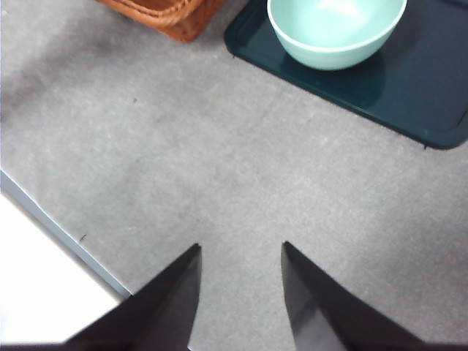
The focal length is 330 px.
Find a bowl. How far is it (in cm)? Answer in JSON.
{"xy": [329, 34], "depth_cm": 34.8}
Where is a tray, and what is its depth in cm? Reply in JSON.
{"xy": [410, 88], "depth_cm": 30.7}
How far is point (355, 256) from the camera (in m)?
0.27
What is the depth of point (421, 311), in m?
0.24
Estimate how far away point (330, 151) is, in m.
0.30
